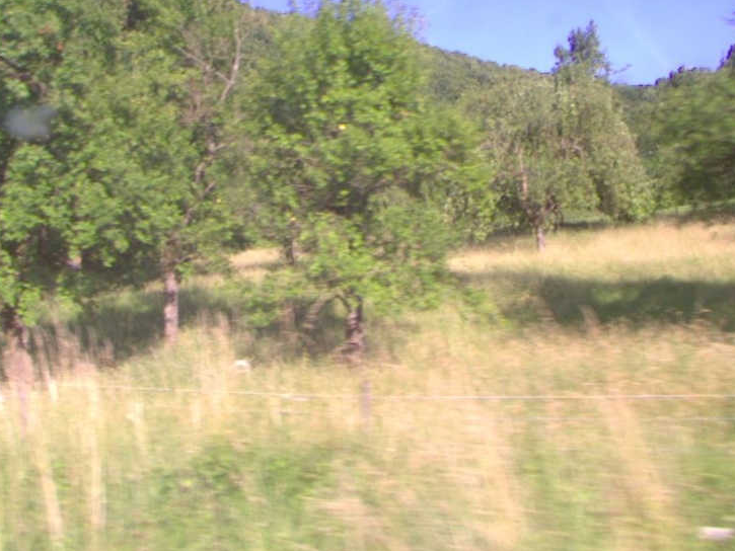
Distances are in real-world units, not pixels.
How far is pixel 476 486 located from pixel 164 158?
11.2m

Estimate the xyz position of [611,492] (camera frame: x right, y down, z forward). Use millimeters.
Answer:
(1502, 1305, 6323)

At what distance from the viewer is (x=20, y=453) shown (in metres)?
8.19

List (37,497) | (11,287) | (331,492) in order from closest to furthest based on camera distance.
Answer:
(331,492)
(37,497)
(11,287)

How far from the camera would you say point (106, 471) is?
7673mm

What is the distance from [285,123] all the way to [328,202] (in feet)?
4.57

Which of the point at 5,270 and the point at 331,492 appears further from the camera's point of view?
the point at 5,270

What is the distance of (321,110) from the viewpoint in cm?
1538

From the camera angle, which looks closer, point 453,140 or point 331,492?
point 331,492

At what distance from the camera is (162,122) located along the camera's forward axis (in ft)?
50.8

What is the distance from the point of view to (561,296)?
851 inches

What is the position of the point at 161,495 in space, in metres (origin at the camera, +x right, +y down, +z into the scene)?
(-1.54, 1.58, 7.22)

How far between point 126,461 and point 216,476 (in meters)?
0.94

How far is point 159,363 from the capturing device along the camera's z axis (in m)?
17.1

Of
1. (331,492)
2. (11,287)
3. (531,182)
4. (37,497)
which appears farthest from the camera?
(531,182)

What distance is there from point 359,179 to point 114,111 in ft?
13.0

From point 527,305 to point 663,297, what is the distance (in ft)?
8.77

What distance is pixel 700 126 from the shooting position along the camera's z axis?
12.4 metres

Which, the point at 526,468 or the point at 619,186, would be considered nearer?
the point at 526,468

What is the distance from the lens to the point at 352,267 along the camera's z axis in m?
14.6

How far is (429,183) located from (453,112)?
151 cm

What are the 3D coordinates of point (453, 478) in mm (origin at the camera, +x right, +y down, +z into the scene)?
(463, 1075, 5501)

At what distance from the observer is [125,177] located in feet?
45.8
